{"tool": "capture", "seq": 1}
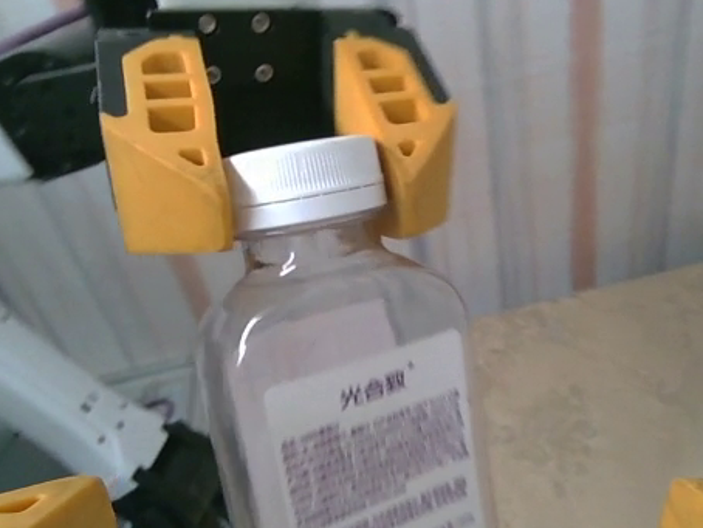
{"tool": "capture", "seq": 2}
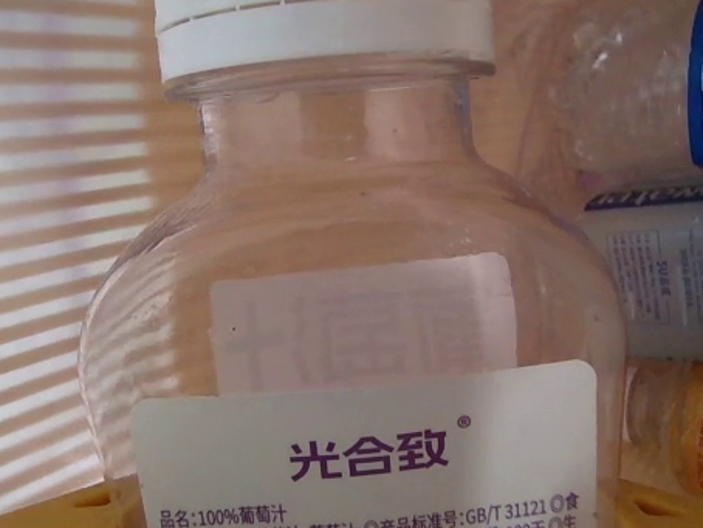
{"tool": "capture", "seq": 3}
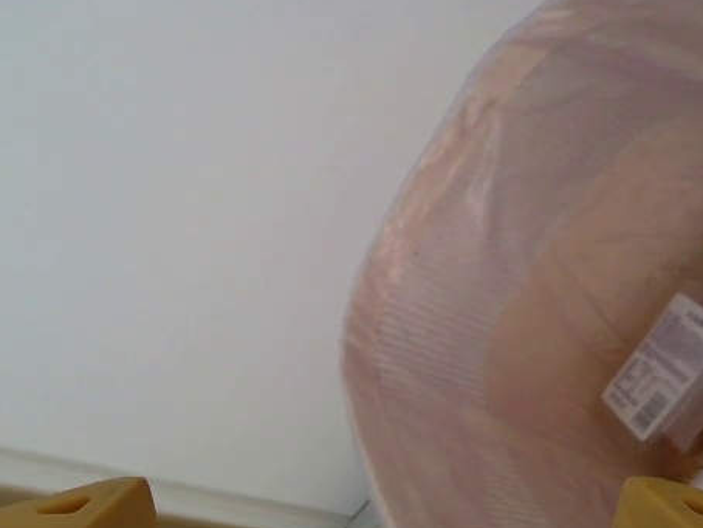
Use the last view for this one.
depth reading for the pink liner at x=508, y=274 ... 39.7 cm.
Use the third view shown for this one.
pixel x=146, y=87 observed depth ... 52.2 cm.
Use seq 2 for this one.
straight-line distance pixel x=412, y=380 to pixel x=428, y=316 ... 0.7 cm.
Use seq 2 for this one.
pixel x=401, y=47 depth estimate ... 7.1 cm.
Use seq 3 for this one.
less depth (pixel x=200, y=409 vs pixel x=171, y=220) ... Pixel x=171, y=220.
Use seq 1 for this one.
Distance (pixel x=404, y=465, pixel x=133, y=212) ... 9.0 cm.
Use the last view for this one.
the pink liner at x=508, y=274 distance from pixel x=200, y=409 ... 47.7 cm.
